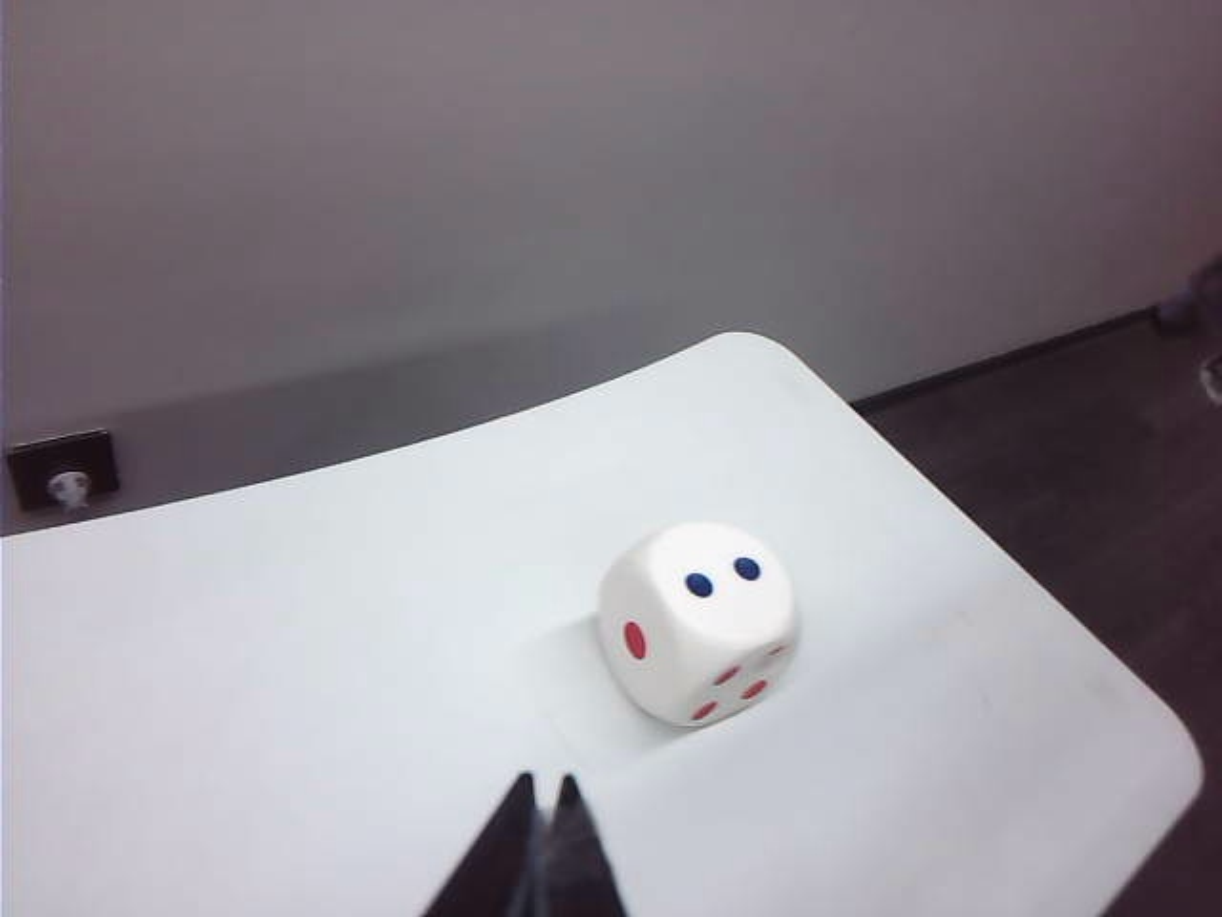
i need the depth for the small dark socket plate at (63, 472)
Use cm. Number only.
86.5

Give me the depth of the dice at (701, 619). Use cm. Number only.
42.2

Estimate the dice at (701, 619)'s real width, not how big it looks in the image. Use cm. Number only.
10.8

